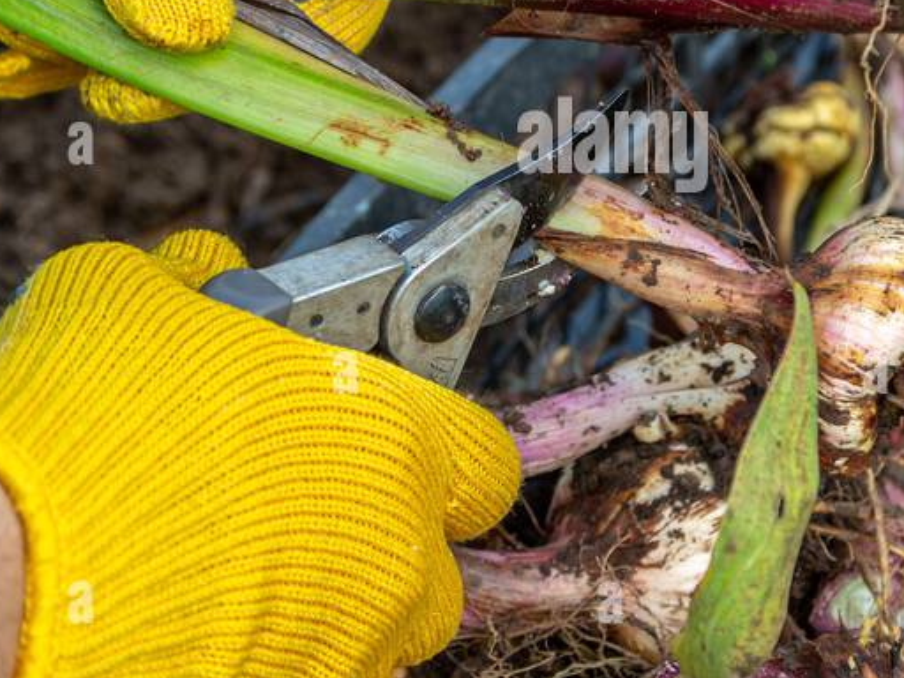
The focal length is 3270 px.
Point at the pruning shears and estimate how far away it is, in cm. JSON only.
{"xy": [376, 316], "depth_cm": 67.5}
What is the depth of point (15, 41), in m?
0.71
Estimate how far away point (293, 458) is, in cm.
64.8
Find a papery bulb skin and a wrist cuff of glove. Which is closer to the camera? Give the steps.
Papery bulb skin: at (610, 553), depth: about 72.3 cm
Wrist cuff of glove: at (39, 595), depth: about 60.4 cm
Depths: 60.4 < 72.3
Closer to the camera: wrist cuff of glove
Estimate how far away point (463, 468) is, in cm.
69.2
